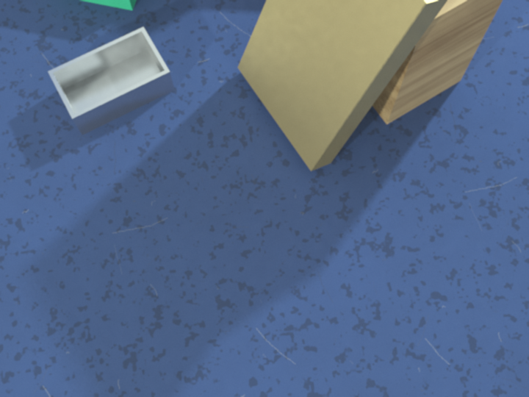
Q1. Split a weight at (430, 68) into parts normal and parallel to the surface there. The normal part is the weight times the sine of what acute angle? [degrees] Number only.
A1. 0

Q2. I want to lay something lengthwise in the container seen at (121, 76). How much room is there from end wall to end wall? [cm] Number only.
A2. 6.3

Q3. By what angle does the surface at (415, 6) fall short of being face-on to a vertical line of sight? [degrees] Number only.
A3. 67

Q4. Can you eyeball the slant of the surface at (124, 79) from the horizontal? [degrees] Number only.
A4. 0

